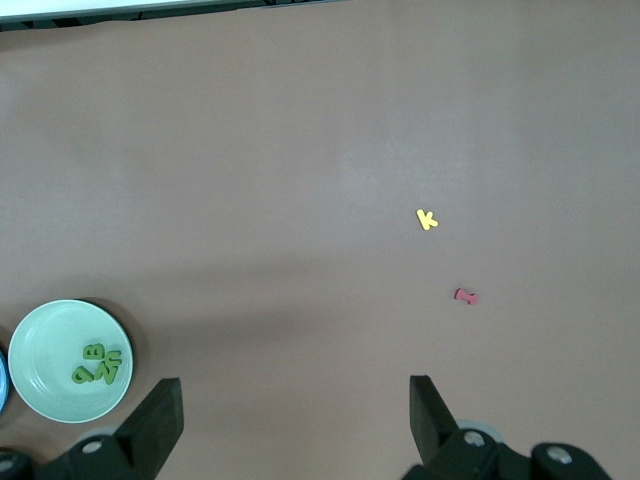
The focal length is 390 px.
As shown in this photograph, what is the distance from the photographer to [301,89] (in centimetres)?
59.5

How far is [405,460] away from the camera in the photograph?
0.627m

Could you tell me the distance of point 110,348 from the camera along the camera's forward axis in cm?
62.0

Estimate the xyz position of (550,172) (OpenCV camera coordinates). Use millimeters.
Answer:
(351, -106, 590)

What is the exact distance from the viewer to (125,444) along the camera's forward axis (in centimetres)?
11.2

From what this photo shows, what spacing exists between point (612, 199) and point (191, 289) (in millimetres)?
672

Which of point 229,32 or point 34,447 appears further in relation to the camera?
point 34,447

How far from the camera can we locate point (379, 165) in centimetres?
59.8

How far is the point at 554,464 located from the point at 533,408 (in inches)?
24.86

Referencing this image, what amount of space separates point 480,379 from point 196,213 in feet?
1.717

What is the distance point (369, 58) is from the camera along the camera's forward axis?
0.589m

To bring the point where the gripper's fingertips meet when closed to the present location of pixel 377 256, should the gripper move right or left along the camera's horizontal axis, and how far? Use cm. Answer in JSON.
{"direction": "right", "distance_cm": 9.7}

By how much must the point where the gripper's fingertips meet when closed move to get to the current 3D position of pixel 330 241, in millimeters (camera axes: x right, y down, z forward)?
(24, -60, 444)

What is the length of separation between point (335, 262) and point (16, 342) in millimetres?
523

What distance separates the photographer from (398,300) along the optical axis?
0.610 m

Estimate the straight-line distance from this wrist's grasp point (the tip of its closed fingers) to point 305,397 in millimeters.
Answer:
500

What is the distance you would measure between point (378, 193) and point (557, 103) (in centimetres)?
30.4

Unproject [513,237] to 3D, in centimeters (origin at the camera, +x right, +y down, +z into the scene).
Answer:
(29.7, -0.6, 59.8)

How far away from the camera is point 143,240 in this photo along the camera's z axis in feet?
2.026

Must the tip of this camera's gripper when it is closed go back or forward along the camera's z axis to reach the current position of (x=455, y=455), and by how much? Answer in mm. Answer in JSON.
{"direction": "back", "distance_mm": 66}

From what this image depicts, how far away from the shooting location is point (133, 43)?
59.9 cm

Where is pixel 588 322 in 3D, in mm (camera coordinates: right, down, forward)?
(419, 127, 603)

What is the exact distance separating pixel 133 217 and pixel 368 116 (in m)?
0.404

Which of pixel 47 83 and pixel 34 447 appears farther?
pixel 34 447
